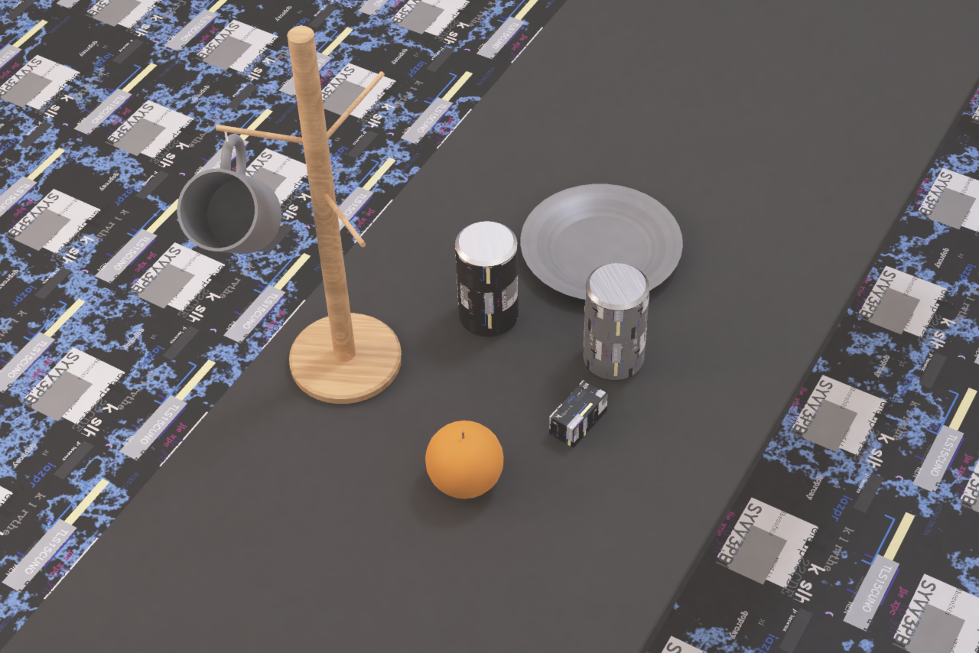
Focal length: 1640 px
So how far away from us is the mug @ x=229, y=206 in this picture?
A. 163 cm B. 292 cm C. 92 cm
A.
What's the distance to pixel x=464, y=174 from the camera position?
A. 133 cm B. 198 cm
B.
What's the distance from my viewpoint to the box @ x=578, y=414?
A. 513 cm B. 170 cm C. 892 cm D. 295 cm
B.
